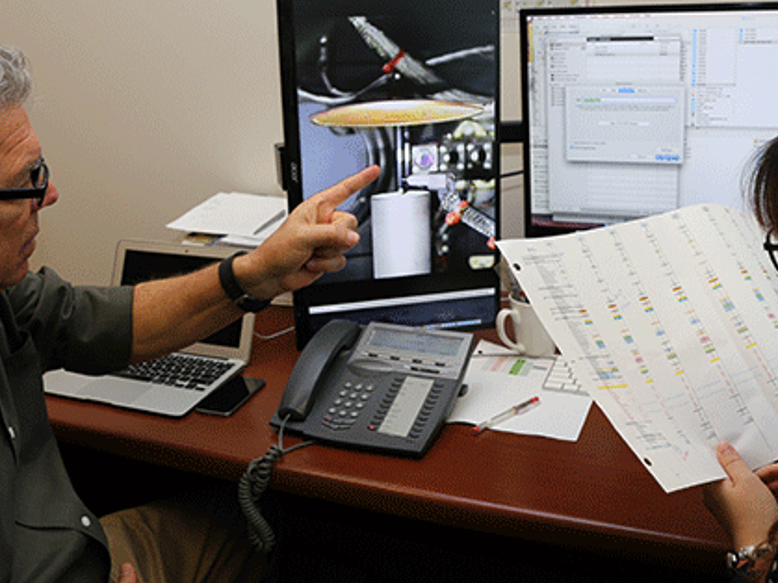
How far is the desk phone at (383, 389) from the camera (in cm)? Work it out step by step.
Edge pixels: (292, 370), (460, 395)
Actual size across the line of sight ≈ 23.5 cm
Size in the image = √((460 − 292)² + (395 − 370)²) = 170 px
Focal length ≈ 930 px
Depth = focal length × actual size ÷ size in the image = 930 × 23.5 ÷ 170 = 128.6 cm
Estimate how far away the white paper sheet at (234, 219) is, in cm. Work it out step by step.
Edge pixels: (175, 219), (276, 228)
Actual size across the line of sight ≈ 19.7 cm
Size in the image = √((276 − 175)² + (228 − 219)²) = 101 px
Depth = focal length × actual size ÷ size in the image = 930 × 19.7 ÷ 101 = 181.4 cm
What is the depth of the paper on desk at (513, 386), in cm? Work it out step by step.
Edge pixels: (464, 379), (589, 411)
Actual size across the line of sight ≈ 18.1 cm
Size in the image = √((589 − 464)² + (411 − 379)²) = 129 px
Depth = focal length × actual size ÷ size in the image = 930 × 18.1 ÷ 129 = 130.5 cm
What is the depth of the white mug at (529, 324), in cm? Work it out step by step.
Edge pixels: (510, 297), (546, 357)
Actual size across the line of sight ≈ 10.7 cm
Size in the image = √((546 − 510)² + (357 − 297)²) = 70 px
Depth = focal length × actual size ÷ size in the image = 930 × 10.7 ÷ 70 = 142.2 cm
